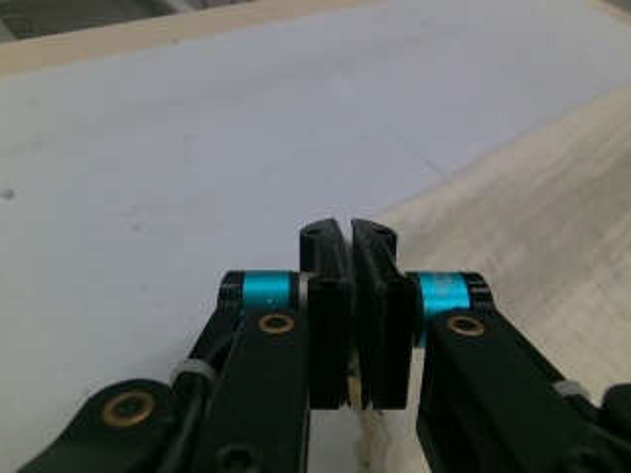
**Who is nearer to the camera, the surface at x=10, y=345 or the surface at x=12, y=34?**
The surface at x=10, y=345

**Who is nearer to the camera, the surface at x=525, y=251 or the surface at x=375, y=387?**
The surface at x=375, y=387

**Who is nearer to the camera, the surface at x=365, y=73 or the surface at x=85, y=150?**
The surface at x=85, y=150

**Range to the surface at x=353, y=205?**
20.8 cm

